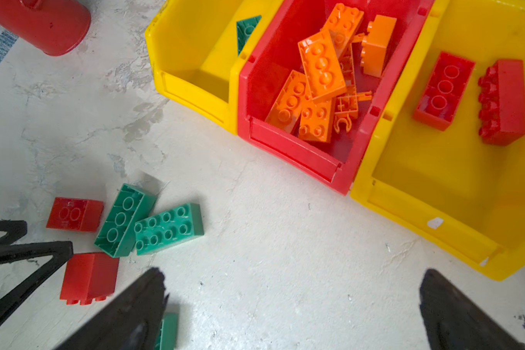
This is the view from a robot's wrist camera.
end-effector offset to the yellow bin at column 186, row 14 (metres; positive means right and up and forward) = [-0.112, +0.076, +0.255]
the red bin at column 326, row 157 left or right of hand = right
